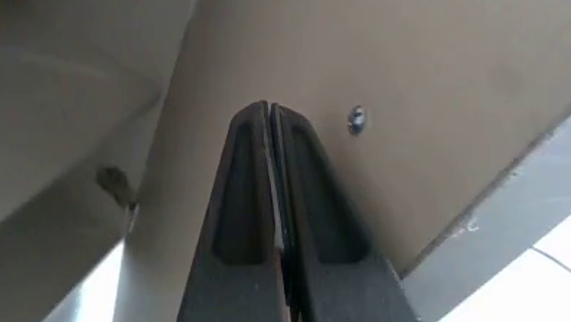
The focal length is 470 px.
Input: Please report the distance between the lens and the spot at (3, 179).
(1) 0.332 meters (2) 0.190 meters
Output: 1
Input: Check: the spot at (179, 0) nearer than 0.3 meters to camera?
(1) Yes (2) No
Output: 2
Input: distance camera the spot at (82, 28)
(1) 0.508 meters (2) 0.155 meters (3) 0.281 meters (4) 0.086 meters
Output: 1
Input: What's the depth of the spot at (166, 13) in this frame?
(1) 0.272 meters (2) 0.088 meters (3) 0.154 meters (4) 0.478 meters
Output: 4
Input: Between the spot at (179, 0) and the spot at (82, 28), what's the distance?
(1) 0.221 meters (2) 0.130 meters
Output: 2
